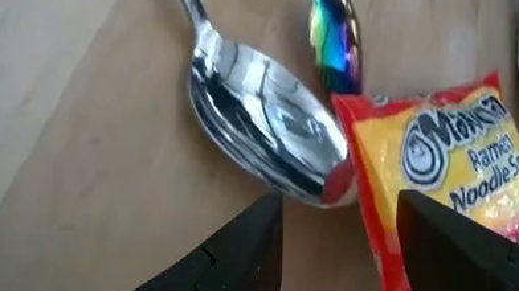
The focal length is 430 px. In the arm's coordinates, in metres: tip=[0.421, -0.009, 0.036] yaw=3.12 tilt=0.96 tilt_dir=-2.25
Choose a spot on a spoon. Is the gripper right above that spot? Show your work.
Spoon: at (265, 119)
Where the gripper would land: (336, 204)
Gap right in the picture ≈ -0.014 m
Gap up in the picture ≈ 0.024 m
Picture right, in the arm's axes = (cos(yaw), sin(yaw)) = (cos(3.12), sin(3.12)) = (-1.000, 0.022)
Picture up, in the arm's axes = (-sin(yaw), cos(yaw)) = (-0.022, -1.000)
Move = gap right · picture right + gap up · picture up = -0.014 · (-1.000, 0.022) + 0.024 · (-0.022, -1.000) = (0.013, -0.024) m
New position = tip + move = (0.421, -0.009) + (0.013, -0.024) = (0.434, -0.033) m
Length of the move = √(0.013² + (-0.024)²) = 0.027 m
Lined up (within 0.02 m)? 0.027 ≥ 0.02, so no
